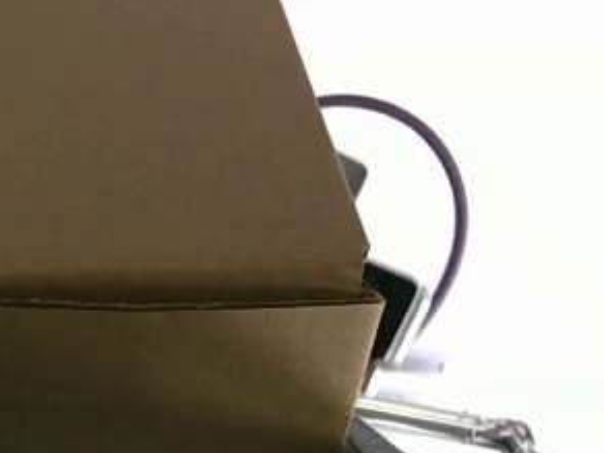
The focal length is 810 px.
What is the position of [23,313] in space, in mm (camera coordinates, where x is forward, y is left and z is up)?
(85, 30, -9)

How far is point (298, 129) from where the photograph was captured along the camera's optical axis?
11.1cm

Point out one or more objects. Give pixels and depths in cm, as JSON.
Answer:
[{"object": "box", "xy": [123, 317], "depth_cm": 8.8}]

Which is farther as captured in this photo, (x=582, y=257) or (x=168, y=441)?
(x=582, y=257)

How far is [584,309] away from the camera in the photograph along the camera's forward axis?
1058 millimetres

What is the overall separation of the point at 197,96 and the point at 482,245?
0.880 m

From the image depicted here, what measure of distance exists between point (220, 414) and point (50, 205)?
33 mm

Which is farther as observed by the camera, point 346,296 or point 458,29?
point 458,29

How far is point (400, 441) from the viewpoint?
1072 millimetres

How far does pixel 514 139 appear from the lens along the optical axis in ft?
2.979

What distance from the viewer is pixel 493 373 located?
3.525 feet

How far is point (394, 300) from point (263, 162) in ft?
0.884

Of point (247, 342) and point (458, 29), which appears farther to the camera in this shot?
point (458, 29)

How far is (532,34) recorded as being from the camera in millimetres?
851

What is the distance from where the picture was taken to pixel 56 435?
3.87 inches

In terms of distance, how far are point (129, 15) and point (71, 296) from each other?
0.061 m

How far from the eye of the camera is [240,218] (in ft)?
0.315

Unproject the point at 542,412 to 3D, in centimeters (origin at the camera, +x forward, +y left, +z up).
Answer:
(113.4, -31.9, -25.1)
